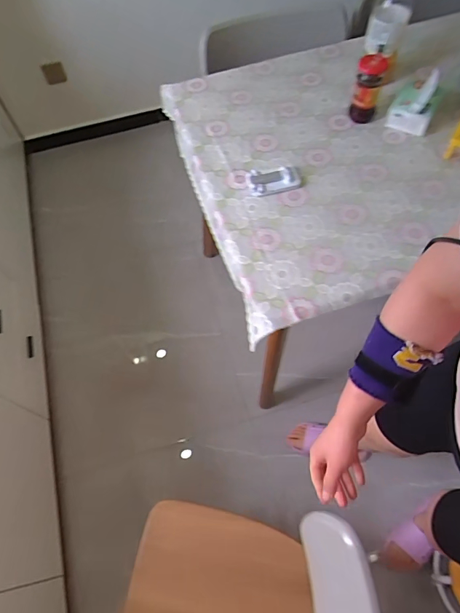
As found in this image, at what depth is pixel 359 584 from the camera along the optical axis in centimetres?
78.1

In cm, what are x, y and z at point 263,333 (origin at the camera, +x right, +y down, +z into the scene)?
(6.4, 5.0, 78.6)

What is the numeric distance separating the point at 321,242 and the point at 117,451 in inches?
44.58

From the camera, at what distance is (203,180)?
959 mm

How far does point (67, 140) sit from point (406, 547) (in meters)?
2.182

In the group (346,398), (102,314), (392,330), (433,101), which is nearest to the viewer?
(392,330)

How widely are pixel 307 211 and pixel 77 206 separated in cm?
155.8

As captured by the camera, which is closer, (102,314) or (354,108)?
(354,108)

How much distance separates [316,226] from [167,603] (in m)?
0.840

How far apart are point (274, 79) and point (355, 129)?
10.67 inches

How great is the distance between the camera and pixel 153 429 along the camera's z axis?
1.503 meters

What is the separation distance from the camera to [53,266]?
6.243ft

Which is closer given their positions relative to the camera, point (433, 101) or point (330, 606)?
point (330, 606)

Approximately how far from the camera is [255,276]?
0.825 meters

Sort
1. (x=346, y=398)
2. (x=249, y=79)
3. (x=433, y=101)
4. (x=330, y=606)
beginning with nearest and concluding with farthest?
(x=346, y=398)
(x=330, y=606)
(x=433, y=101)
(x=249, y=79)

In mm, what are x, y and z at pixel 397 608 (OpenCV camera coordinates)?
(515, 929, 1281)

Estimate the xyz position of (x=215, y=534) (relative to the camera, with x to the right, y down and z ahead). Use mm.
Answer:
(-33, 509, 931)

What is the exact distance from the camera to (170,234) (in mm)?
1824

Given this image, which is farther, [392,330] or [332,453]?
[332,453]

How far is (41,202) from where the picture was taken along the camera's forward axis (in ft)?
6.637

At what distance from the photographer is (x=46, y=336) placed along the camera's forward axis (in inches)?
63.24

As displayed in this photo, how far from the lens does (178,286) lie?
1.769 metres

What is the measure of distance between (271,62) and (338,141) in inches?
13.69
